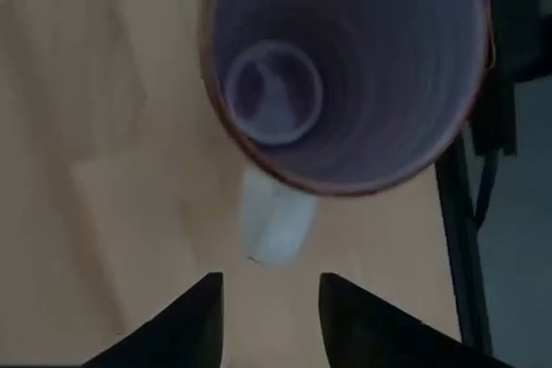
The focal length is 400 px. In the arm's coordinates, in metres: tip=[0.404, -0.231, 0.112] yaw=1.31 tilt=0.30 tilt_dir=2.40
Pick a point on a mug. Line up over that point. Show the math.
Mug: at (344, 86)
Going straight down, the gripper lands at: (232, 242)
Error right in the image ~ 0.048 m
Error up in the image ~ 0.077 m
Image right, in the arm's axes = (cos(yaw), sin(yaw)) = (cos(1.31), sin(1.31)) = (0.258, 0.966)
Image up, in the arm's axes = (-sin(yaw), cos(yaw)) = (-0.966, 0.258)
Move = error right * image right + error up * image up = 0.048 * (0.258, 0.966) + 0.077 * (-0.966, 0.258) = (-0.062, 0.066) m
New position = tip + move = (0.404, -0.231) + (-0.062, 0.066) = (0.342, -0.165) m
Distance to move = sqrt((-0.062)**2 + 0.066**2) = 0.091 m
Lined up before the move (within 0.02 m)? 0.091 >= 0.02, so no
